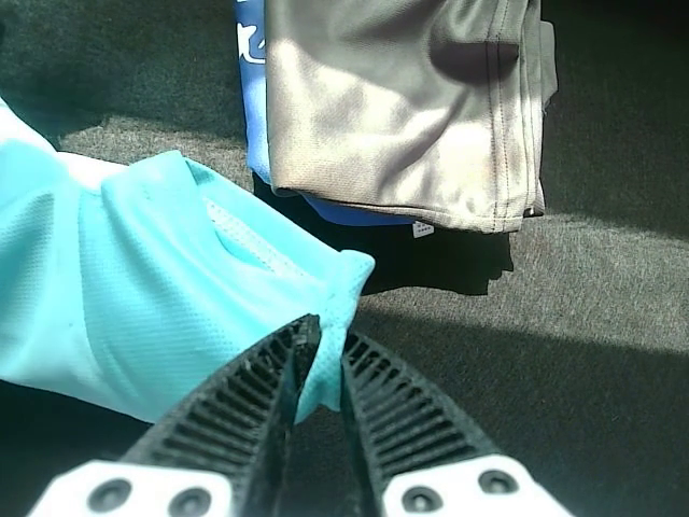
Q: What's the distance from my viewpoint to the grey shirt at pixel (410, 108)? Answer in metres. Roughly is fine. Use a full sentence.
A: The grey shirt at pixel (410, 108) sits 0.28 metres from the camera.
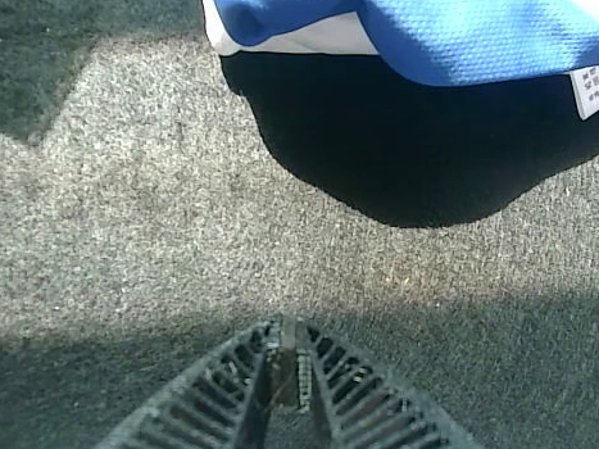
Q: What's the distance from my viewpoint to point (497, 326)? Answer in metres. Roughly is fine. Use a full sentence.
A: Point (497, 326) sits 0.17 metres from the camera.
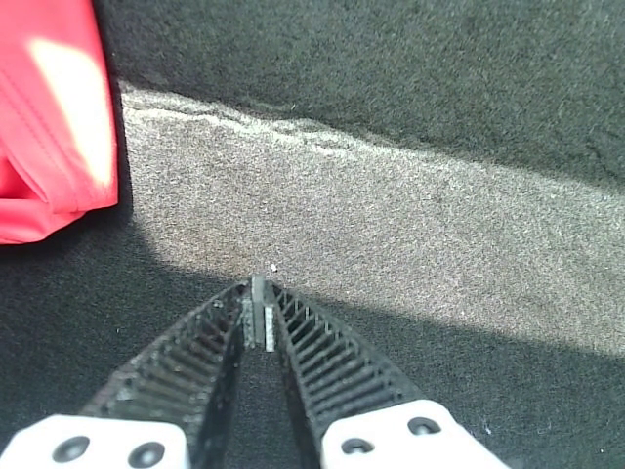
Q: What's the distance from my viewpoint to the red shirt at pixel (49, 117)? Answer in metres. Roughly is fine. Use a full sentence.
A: The red shirt at pixel (49, 117) sits 0.18 metres from the camera.
